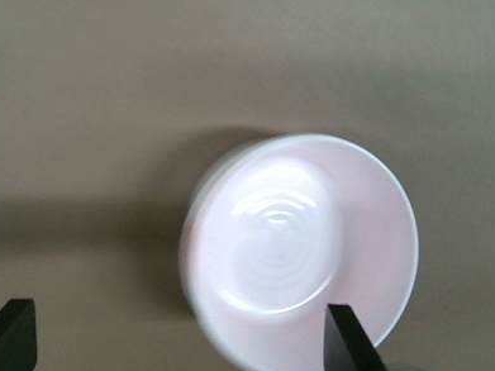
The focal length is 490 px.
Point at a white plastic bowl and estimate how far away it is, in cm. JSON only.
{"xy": [301, 223], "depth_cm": 26.6}
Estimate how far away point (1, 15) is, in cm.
23.8
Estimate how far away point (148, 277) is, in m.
0.281
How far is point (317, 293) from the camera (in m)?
0.274
